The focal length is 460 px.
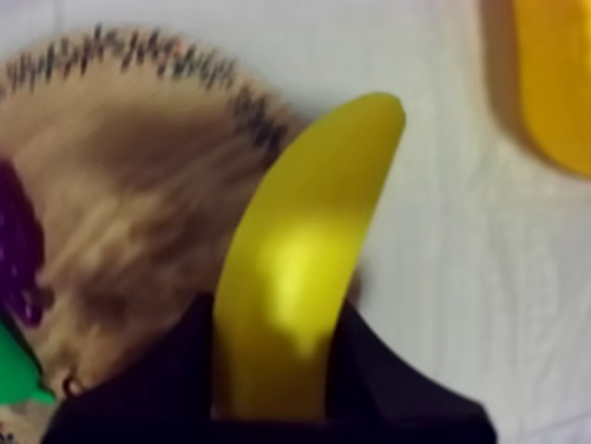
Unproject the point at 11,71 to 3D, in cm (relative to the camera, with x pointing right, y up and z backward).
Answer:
(-17.5, 9.3, -23.3)

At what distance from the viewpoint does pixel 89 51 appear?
9.34 inches

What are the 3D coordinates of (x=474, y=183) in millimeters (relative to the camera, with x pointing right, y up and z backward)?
(114, 24, -275)

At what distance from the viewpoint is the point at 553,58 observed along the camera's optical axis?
20.8cm

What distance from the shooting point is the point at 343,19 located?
26.4cm

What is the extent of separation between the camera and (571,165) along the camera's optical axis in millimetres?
256

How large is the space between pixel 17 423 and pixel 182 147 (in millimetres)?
216

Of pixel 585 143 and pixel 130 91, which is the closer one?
pixel 585 143

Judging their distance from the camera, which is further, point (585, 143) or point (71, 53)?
point (71, 53)

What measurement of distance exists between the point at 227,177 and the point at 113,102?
8.1 cm

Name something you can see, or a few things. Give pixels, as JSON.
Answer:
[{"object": "banana", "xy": [315, 224]}]

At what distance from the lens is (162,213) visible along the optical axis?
0.253 metres

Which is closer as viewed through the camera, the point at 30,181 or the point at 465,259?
the point at 30,181

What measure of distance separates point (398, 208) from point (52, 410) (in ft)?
0.837

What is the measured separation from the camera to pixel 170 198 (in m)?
0.253

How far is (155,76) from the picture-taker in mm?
243

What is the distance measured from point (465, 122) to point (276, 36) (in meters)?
0.129

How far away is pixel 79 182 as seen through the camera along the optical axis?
24.8 cm
